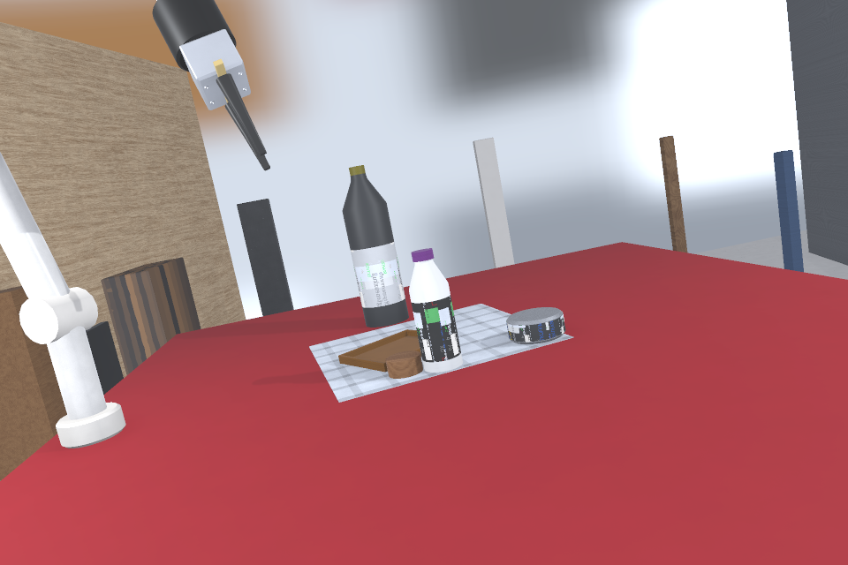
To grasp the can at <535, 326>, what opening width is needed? 8.2 cm
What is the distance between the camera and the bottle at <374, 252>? 119.2 cm
